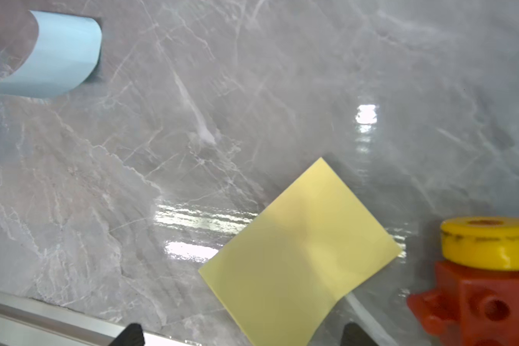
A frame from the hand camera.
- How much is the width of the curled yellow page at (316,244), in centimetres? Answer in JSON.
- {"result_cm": 7.2}
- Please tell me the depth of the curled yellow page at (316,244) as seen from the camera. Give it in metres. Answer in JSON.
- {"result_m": 0.121}
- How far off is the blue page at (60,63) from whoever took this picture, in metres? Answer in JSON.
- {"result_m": 0.162}
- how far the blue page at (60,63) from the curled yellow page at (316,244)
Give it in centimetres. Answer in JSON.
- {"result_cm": 18.3}
